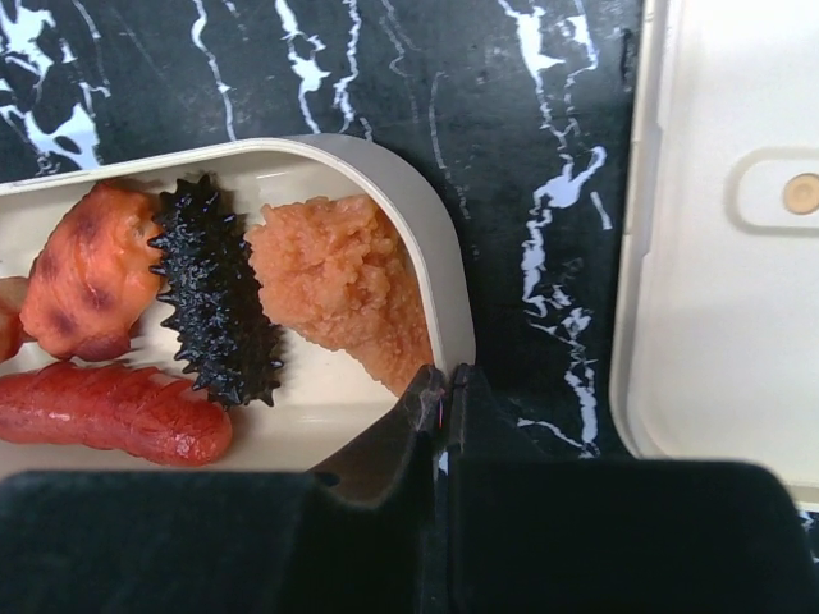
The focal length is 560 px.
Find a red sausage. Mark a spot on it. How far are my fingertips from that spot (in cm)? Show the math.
Where the fingertips would meet: pixel (449, 378), depth ≈ 14.9 cm
Red sausage: pixel (113, 406), depth ≈ 17.9 cm
Forward = object depth − fingertip depth = 17.9 − 14.9 = 3.0 cm
Right of the fingertips ≈ -11.1 cm
Down from the fingertips ≈ 1.3 cm
Straight-line distance = √(forward² + right² + down²) = √(3.0² + (-11.1)² + 1.3²) = 11.6 cm
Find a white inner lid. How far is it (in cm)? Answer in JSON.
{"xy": [818, 301], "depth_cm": 14.5}
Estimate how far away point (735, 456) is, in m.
0.164
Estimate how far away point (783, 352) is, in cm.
15.1
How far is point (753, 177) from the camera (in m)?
0.137
